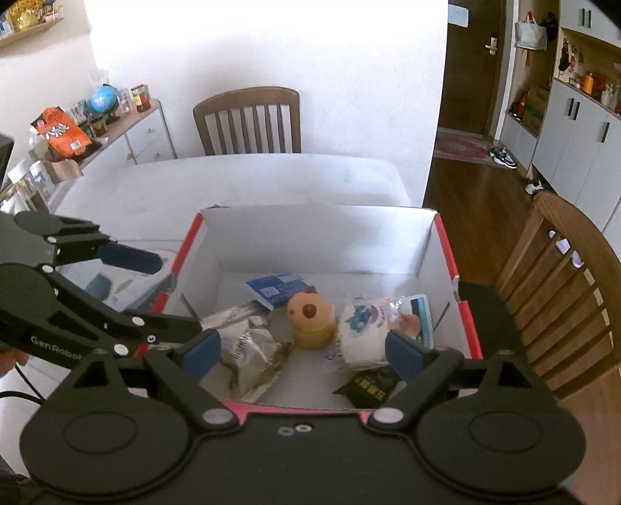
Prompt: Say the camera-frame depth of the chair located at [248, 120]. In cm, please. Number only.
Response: 116.1

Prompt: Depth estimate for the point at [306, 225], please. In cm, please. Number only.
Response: 33.1

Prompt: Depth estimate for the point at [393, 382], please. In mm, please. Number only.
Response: 255

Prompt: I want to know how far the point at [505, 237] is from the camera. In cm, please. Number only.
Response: 148.4

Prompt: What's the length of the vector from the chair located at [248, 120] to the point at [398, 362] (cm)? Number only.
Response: 128.8

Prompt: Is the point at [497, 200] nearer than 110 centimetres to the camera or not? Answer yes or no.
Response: no

